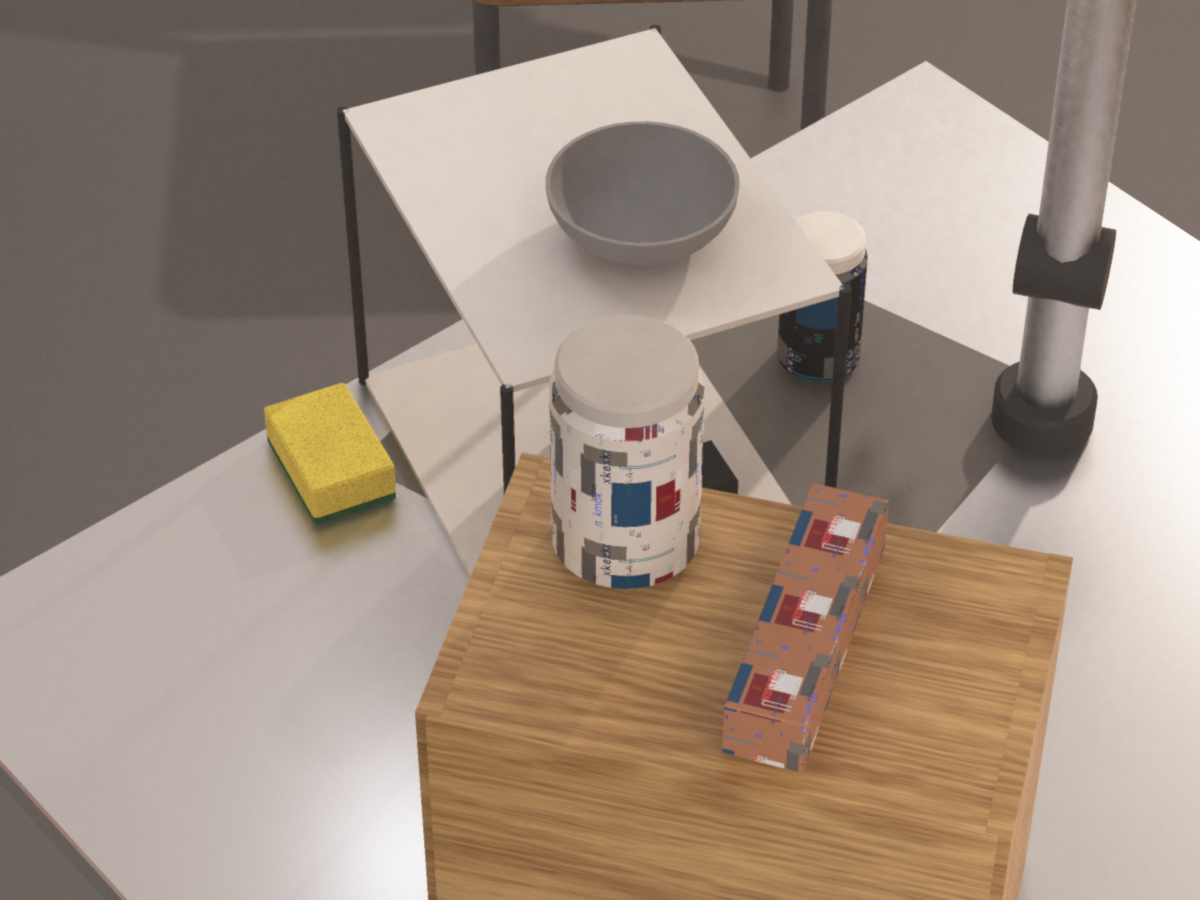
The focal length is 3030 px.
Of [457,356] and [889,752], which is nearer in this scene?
[889,752]

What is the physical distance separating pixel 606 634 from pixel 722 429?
540mm

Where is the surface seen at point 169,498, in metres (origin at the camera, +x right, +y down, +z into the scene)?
(-0.311, 0.035, 2.187)

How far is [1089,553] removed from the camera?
2.146 meters

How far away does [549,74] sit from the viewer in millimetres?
2119

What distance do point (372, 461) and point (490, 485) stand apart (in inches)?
3.48

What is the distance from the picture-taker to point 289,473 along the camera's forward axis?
7.186ft

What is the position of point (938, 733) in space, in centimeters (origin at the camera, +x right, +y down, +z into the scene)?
(18.5, 15.5, 165.6)

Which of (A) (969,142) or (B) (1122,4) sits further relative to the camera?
(A) (969,142)

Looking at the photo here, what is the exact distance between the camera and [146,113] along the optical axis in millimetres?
3961

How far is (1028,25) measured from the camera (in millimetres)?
4092

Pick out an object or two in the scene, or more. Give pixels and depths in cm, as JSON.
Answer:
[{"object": "bowl", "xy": [642, 191], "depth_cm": 202.1}, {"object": "box", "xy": [805, 628], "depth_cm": 165.7}]

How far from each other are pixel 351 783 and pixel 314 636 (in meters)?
0.134

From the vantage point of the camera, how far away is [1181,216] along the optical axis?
12.499 feet

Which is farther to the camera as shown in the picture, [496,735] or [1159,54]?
[1159,54]

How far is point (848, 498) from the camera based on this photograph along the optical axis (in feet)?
5.668

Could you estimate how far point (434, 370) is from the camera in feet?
7.458

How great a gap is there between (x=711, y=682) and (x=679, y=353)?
0.184 m
